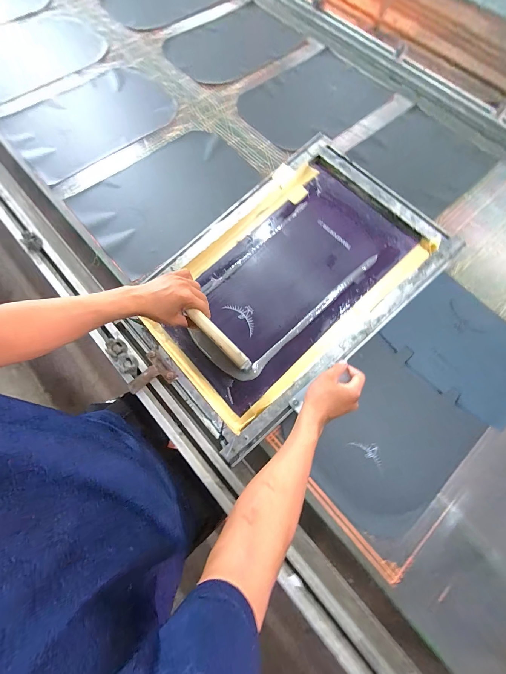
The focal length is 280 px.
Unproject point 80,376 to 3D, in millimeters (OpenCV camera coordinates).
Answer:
(-846, 195, 1349)

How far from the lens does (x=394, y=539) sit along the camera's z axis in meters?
0.500

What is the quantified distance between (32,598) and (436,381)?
0.693m

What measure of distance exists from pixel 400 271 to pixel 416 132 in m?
0.632

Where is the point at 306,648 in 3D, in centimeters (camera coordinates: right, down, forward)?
(20.9, 122.1, 107.8)

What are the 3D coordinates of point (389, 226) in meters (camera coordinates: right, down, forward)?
(0.300, -0.242, 0.604)

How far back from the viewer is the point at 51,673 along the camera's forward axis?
14.1 centimetres

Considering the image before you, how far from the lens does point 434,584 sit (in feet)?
1.607

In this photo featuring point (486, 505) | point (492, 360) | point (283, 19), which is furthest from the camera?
point (283, 19)

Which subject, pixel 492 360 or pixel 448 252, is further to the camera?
pixel 492 360

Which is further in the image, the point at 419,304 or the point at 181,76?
the point at 181,76

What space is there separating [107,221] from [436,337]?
0.867m

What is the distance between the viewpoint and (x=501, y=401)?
59.8 centimetres

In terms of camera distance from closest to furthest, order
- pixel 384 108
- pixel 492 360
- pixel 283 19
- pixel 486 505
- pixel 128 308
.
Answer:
pixel 128 308 < pixel 486 505 < pixel 492 360 < pixel 384 108 < pixel 283 19

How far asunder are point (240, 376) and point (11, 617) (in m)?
0.446

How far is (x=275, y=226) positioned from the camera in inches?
25.35

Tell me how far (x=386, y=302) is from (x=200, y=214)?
535 mm

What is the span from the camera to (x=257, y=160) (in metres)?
0.799

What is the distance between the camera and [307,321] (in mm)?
586

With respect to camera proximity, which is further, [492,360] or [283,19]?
[283,19]

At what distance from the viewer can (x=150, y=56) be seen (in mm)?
962

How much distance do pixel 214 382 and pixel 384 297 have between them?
39.4cm

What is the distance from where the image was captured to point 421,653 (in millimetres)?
463
